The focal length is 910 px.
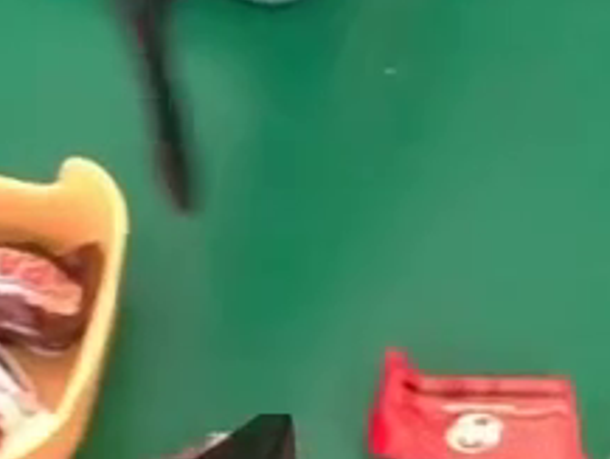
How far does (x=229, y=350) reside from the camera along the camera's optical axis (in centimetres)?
32.5

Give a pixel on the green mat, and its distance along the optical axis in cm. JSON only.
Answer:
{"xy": [521, 147], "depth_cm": 37.9}

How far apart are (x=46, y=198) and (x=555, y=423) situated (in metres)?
0.187

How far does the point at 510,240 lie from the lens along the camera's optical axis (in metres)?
0.356

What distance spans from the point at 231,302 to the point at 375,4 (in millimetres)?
161

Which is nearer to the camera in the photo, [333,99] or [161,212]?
[161,212]

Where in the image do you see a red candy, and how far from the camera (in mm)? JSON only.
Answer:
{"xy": [479, 418], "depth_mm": 298}

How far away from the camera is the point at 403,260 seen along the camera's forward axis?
0.348 meters

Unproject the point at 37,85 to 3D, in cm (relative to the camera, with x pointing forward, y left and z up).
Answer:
(37.8, 10.7, 5.7)

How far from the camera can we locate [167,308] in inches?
13.07

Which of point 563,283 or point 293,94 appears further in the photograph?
point 293,94

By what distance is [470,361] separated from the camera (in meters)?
0.328

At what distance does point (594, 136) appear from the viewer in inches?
15.15

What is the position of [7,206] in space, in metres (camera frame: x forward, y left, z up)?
(0.315, 0.100, 0.007)

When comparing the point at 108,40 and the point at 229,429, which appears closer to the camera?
the point at 229,429

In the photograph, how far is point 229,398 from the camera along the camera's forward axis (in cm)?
31.6

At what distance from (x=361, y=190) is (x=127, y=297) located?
10.0 centimetres

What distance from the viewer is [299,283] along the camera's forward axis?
13.39 inches

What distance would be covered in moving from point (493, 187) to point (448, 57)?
0.221 feet
